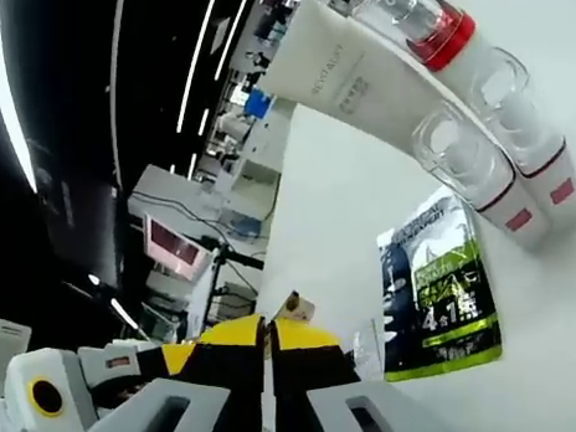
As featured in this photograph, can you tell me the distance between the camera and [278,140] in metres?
2.81

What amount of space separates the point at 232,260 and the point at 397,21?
899mm

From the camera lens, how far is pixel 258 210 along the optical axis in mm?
3934

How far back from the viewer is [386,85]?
119 millimetres

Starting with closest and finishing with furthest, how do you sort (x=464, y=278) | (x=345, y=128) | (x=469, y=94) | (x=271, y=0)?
1. (x=469, y=94)
2. (x=464, y=278)
3. (x=345, y=128)
4. (x=271, y=0)

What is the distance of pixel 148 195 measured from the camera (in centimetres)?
427.8

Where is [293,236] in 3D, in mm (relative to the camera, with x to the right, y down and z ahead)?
(13, 46, 586)

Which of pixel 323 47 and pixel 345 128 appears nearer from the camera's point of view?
pixel 323 47

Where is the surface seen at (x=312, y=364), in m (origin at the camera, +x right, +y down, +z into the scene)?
(0.008, 0.047, 0.074)

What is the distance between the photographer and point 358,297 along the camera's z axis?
0.964 ft

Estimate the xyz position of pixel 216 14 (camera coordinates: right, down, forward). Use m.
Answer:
(-1.304, -3.899, 3.840)

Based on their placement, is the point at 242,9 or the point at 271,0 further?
the point at 242,9

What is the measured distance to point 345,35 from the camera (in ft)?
0.34

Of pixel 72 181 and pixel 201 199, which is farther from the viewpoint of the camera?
pixel 201 199

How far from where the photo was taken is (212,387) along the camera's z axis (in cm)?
5.9

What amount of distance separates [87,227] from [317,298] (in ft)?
2.40

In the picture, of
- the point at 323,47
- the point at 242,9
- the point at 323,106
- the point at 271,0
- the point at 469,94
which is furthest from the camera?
the point at 242,9

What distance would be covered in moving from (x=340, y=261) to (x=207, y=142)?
5509 mm

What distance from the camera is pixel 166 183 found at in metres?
4.45

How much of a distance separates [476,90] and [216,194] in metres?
4.20

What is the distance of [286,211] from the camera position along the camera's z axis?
0.71m

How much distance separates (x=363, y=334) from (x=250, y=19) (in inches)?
226.73

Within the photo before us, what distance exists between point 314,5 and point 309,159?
1.884ft
